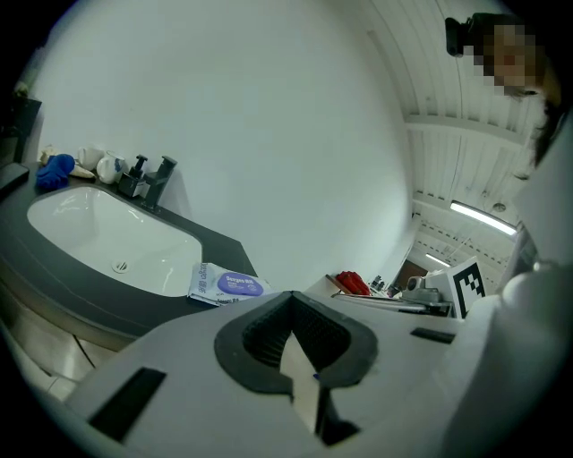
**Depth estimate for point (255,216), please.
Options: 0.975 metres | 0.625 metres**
0.625 metres

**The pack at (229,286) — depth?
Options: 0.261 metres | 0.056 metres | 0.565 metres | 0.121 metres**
0.261 metres

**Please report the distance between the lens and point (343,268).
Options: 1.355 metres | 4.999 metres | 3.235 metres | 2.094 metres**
1.355 metres

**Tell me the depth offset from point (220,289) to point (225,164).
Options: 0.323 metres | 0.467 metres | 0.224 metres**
0.224 metres

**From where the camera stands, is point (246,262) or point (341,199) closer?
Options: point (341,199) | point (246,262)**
point (246,262)

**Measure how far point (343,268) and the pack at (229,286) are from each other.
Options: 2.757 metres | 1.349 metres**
1.349 metres

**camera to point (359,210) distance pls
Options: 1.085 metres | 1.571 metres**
1.085 metres

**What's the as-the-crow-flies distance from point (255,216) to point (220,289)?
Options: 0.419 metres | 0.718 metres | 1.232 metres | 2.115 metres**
0.419 metres

